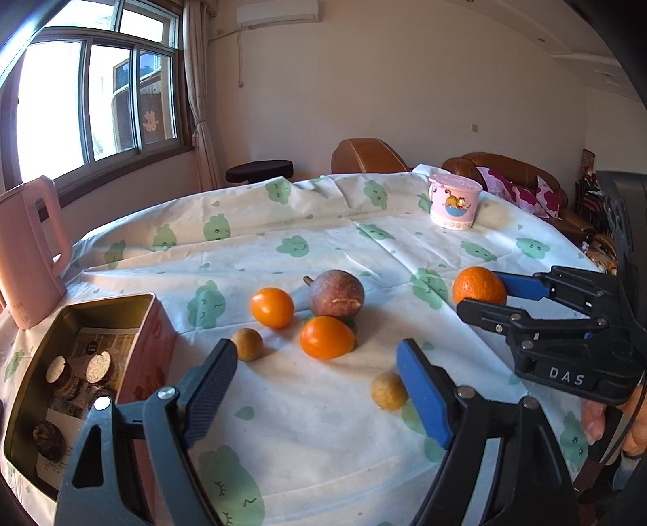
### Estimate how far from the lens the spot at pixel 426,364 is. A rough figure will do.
4 inches.

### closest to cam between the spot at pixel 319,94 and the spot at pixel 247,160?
The spot at pixel 319,94.

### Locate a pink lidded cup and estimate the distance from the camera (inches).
454,202, 14 inches

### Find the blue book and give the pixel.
I can't spot any blue book.

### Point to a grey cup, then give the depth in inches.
There isn't a grey cup in this view.

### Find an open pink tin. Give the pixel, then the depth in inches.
141,347, 6 inches

